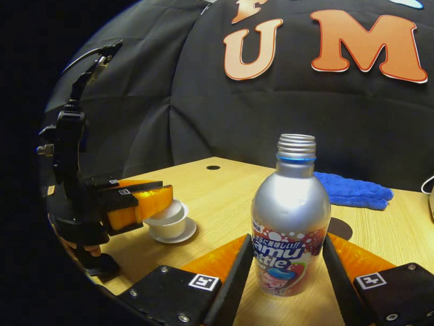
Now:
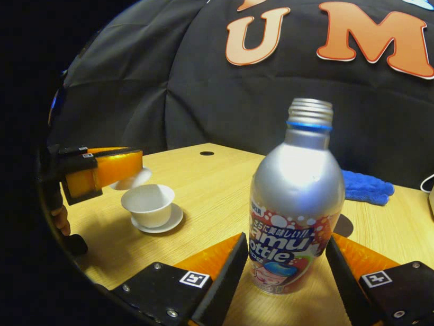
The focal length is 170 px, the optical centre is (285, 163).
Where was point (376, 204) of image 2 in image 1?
[375, 209]
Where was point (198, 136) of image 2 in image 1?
[204, 149]
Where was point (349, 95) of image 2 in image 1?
[344, 105]
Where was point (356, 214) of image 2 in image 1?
[356, 220]
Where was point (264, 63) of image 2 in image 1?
[262, 77]
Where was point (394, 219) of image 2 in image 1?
[392, 222]
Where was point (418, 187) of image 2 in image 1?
[419, 190]
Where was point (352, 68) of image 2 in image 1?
[346, 78]
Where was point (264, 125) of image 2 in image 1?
[266, 138]
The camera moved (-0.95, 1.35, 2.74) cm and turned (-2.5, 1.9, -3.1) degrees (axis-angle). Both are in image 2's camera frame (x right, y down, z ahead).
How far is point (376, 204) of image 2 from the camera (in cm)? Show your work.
Match in image 1: (375, 209)
Lens distortion: too large to triangulate
Depth by eye ≈ 35.8 cm
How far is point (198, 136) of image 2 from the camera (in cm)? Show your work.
Match in image 1: (204, 149)
Lens distortion: too large to triangulate
Depth by eye ≈ 70.6 cm
